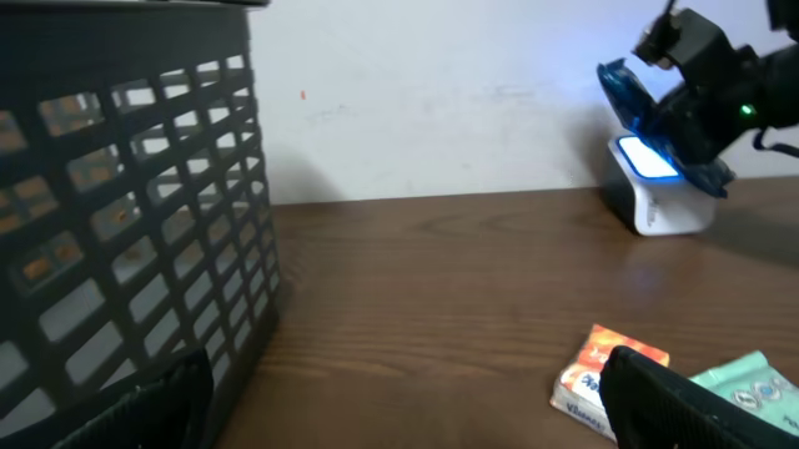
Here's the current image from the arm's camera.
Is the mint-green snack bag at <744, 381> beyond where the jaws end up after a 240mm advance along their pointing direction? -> No
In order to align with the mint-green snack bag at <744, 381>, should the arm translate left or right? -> right
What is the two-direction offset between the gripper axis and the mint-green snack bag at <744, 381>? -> Right: 233mm and down: 142mm
